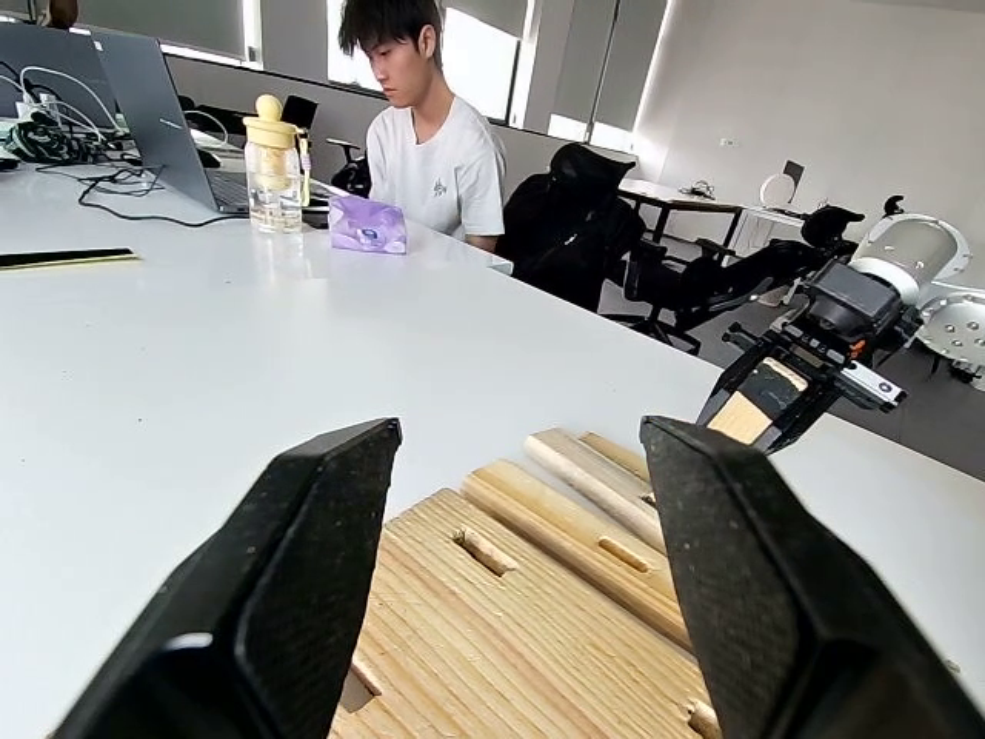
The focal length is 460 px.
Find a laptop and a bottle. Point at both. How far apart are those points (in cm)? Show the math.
Laptop: at (151, 131), depth ≈ 78.7 cm
Bottle: at (274, 173), depth ≈ 69.4 cm
Gap in the image plane ≈ 28.3 cm
Depth gap = 78.7 - 69.4 = 9.3 cm
Total distance = √(gap in the image plane² + depth gap²) = √(28.3² + 9.3²) = 29.8 cm
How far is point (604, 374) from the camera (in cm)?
52.6
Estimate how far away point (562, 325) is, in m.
0.64
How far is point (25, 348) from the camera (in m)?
0.36
